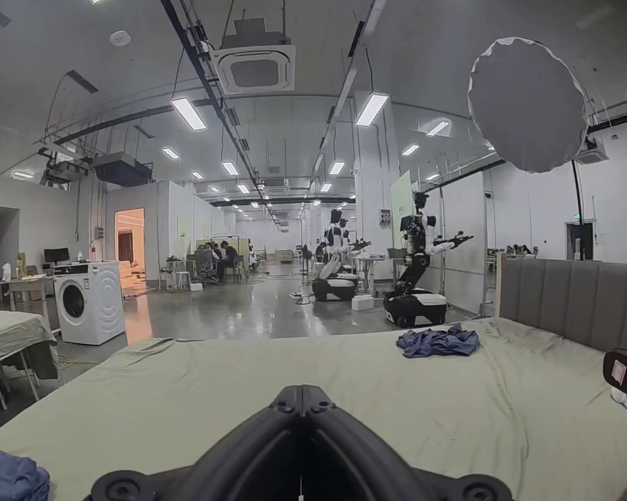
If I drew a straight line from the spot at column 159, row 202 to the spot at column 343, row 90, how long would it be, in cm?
565.1
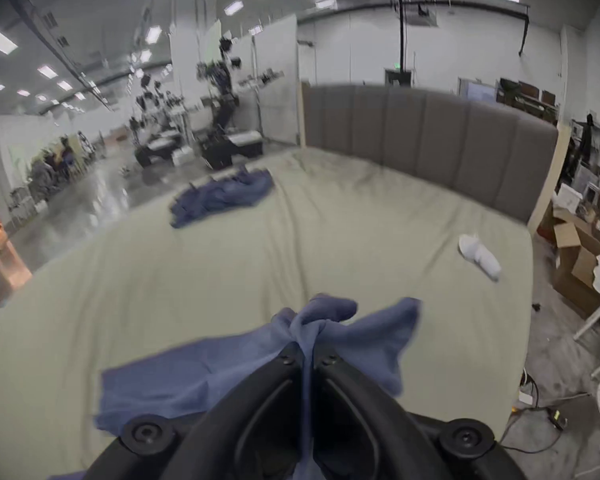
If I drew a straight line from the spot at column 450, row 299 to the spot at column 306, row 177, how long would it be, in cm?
63.4
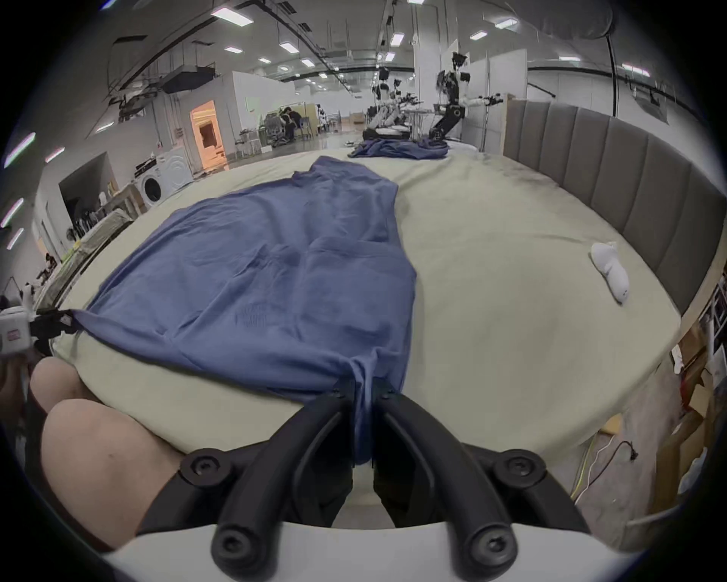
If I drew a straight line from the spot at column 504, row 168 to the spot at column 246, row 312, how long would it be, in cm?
89.2
